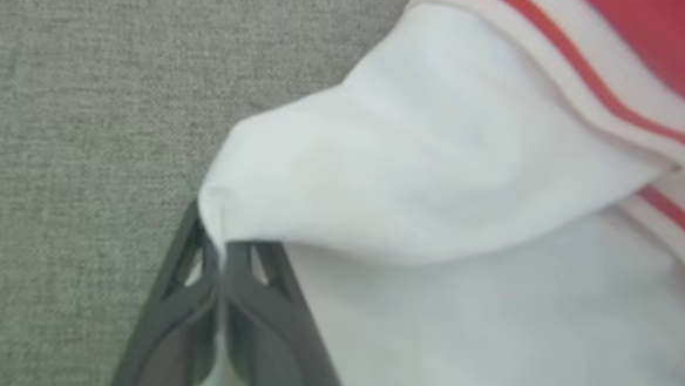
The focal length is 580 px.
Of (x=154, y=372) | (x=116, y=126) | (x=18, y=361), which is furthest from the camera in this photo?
(x=116, y=126)

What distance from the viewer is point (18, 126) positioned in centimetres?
10.8

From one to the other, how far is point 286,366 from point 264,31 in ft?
0.304

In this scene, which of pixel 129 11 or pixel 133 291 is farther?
pixel 129 11

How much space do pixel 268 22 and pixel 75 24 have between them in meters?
0.047

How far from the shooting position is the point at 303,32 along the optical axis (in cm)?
14.1

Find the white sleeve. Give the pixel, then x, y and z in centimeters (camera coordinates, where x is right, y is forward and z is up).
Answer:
(462, 218), at (2.0, 10.6, -0.5)

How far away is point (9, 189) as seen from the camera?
102 mm

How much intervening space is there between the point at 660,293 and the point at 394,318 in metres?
0.056

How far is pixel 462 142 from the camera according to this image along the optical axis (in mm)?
108

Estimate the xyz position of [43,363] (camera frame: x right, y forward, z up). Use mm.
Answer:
(-52, 92, -30)

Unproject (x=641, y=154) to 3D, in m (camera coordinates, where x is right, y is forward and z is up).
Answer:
(0.055, 0.119, 0.007)

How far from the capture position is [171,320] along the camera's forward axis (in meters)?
0.073

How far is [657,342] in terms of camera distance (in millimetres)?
125

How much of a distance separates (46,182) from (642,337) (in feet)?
0.402

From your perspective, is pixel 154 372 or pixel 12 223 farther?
pixel 12 223

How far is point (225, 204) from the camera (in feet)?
0.300

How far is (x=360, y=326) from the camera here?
0.354 ft
